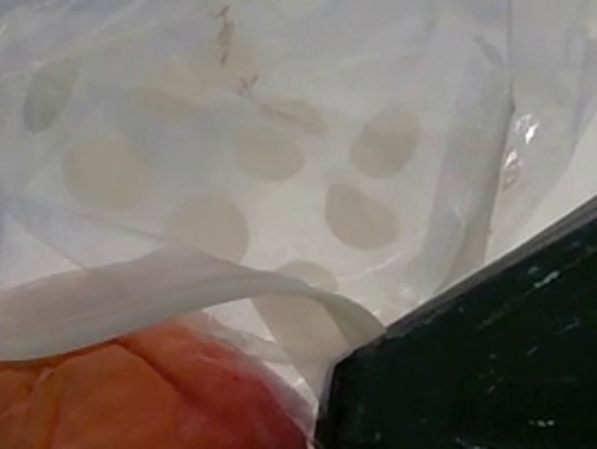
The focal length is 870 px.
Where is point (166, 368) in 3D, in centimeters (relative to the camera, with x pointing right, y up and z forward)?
(-1.8, -2.0, 11.9)

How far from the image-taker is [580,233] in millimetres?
111

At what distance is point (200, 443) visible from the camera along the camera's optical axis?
0.114 metres

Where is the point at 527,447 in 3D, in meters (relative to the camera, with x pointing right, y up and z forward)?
(0.026, -0.026, 0.102)

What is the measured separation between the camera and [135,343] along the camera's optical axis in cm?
12.1

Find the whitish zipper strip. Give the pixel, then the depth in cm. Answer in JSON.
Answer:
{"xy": [162, 297], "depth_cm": 12.1}

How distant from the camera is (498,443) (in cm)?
10.1

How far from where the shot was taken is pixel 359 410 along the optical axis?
0.324 ft

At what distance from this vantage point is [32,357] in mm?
116

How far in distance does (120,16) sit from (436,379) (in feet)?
0.540

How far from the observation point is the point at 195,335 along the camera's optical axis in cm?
12.5

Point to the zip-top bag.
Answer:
(273, 131)

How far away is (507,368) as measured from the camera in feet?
0.339
